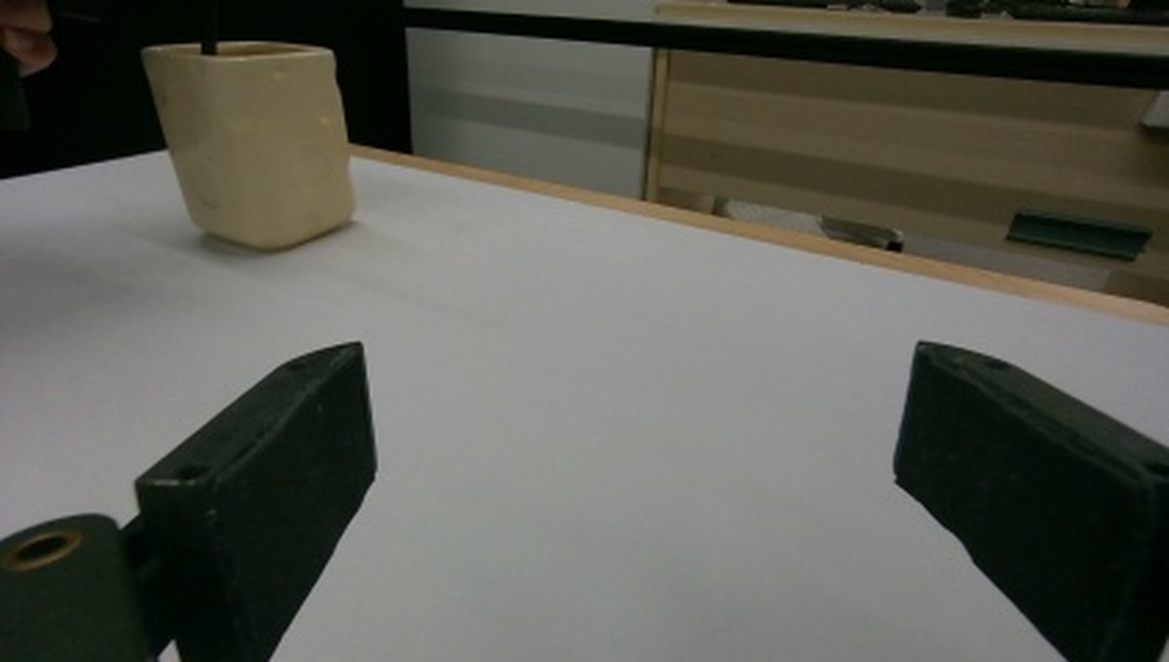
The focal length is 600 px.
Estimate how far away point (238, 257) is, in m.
0.357
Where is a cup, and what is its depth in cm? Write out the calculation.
Position in the image: (255, 136)
Edges: (172, 155), (346, 124)
Size in pixels = √((346 - 172)² + (155 - 124)²) = 177 px
Actual size ≈ 10.0 cm
Distance from the camera = focal length · actual size / size in pixels = 600 · 10.0 / 177 = 33.9 cm
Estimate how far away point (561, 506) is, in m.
0.196
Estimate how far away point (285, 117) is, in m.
0.338
